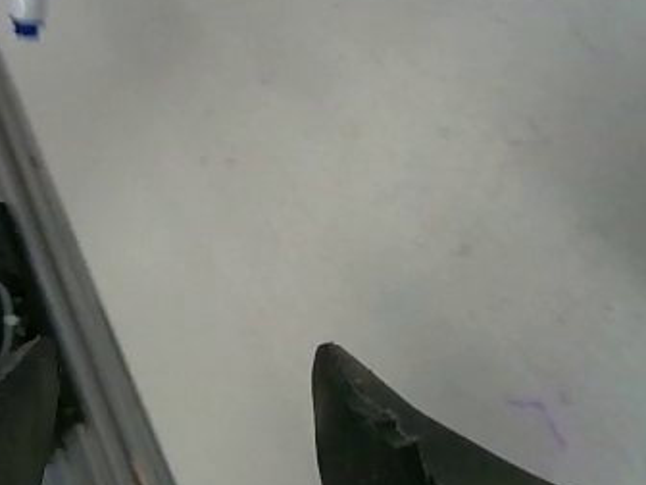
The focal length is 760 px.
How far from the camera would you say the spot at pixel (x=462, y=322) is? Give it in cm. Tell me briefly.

The estimated depth of the spot at pixel (x=462, y=322) from the camera is 29.9 cm.

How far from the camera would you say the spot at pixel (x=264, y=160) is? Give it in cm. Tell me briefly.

The estimated depth of the spot at pixel (x=264, y=160) from the camera is 37.9 cm.

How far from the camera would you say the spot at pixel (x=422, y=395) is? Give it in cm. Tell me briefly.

The estimated depth of the spot at pixel (x=422, y=395) from the camera is 30.6 cm.

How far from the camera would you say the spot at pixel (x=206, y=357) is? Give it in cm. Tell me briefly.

The estimated depth of the spot at pixel (x=206, y=357) from the camera is 39.1 cm.

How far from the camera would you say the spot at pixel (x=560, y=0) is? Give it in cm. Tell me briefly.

The estimated depth of the spot at pixel (x=560, y=0) from the camera is 28.9 cm.

